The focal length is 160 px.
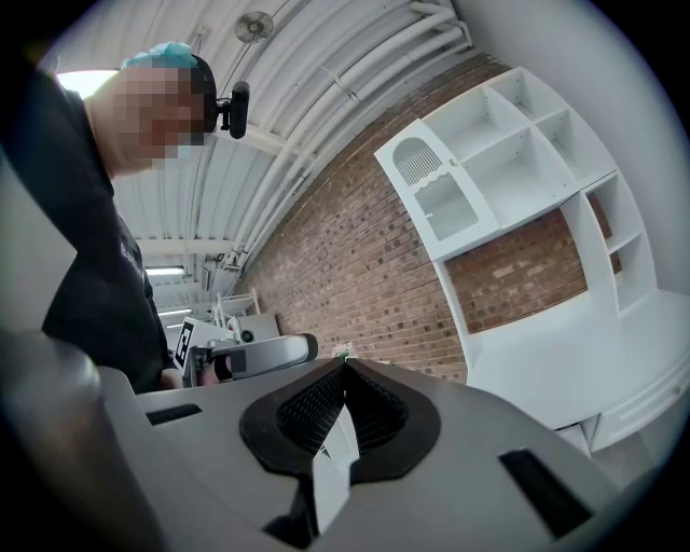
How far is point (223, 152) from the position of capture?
1.163m

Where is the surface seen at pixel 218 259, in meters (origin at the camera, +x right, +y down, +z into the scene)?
(-2.454, -0.337, 2.704)

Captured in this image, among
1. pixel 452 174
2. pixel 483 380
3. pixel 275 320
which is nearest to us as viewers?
pixel 483 380

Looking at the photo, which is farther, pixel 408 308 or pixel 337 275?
pixel 337 275

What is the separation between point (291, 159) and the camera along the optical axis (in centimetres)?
139.6

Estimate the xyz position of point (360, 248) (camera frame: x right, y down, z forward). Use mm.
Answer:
(125, -220, 1260)

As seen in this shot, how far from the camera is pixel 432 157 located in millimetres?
582

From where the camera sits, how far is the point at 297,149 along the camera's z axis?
4.412 feet

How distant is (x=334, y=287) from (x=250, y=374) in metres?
1.350

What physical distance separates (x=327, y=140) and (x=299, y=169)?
1.256 feet

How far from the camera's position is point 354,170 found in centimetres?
125.0

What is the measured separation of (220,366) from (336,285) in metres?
1.325

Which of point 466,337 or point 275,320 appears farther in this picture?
point 275,320

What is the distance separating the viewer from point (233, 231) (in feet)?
7.459

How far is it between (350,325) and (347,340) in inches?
6.36

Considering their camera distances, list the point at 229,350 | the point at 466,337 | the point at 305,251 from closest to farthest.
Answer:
1. the point at 229,350
2. the point at 466,337
3. the point at 305,251

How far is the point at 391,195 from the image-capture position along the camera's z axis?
1.057m

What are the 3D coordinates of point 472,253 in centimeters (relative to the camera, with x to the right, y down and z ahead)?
(70.9, -12.6, 76.4)

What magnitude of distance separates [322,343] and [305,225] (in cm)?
126.2

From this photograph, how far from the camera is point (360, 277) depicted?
127.7cm

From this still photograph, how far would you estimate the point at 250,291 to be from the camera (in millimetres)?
2855

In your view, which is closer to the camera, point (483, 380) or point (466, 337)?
point (483, 380)

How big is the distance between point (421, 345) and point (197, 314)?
5.688 m
